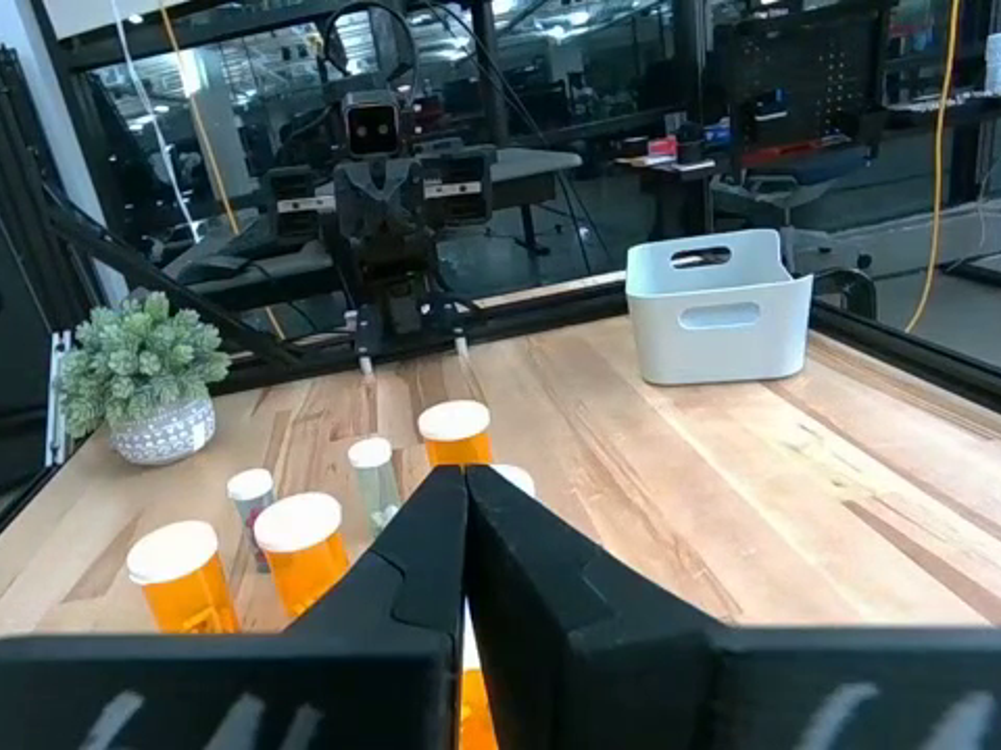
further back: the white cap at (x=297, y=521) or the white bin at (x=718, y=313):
The white bin.
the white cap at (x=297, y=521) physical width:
4.5 cm.
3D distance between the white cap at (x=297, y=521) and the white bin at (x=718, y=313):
36.8 cm.
